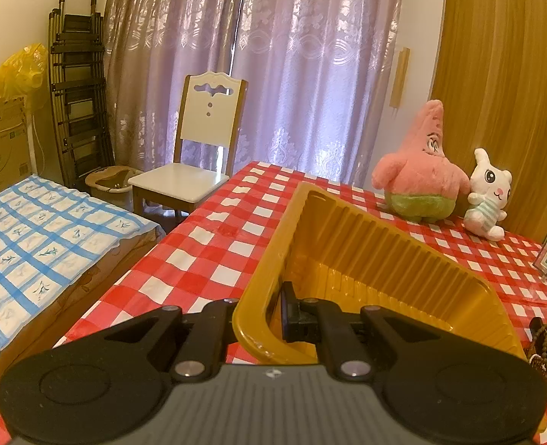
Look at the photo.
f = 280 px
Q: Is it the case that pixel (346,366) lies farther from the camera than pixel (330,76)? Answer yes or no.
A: no
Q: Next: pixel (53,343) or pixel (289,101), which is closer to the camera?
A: pixel (53,343)
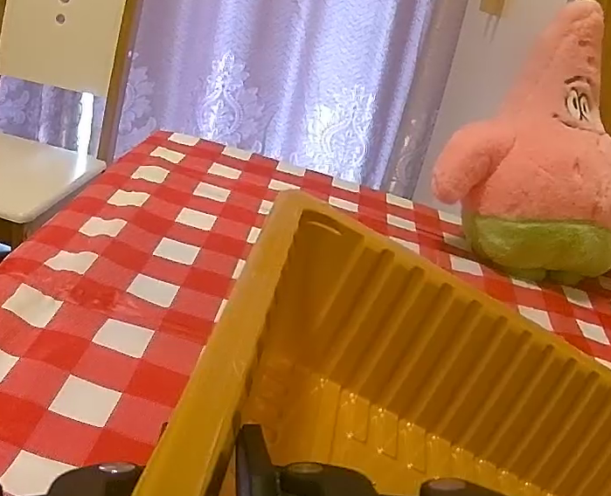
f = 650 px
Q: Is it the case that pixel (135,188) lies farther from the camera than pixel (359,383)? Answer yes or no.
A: yes
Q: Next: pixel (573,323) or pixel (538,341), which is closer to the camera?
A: pixel (538,341)
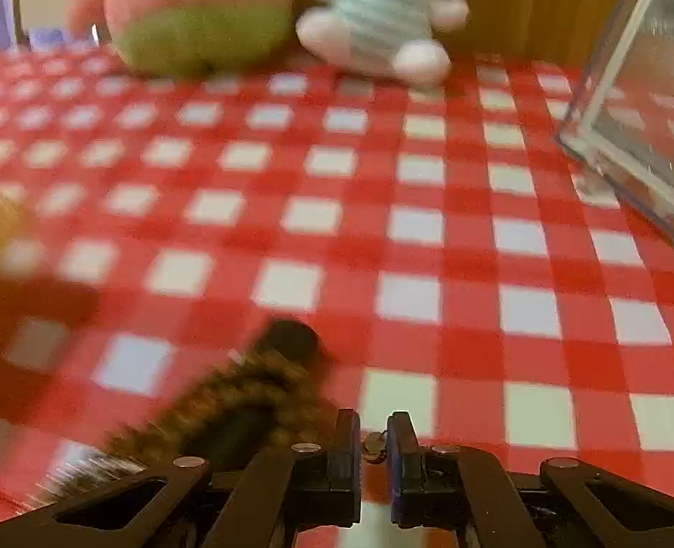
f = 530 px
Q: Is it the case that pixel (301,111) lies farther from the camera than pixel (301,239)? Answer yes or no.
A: yes
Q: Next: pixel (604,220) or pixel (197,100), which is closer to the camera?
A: pixel (604,220)
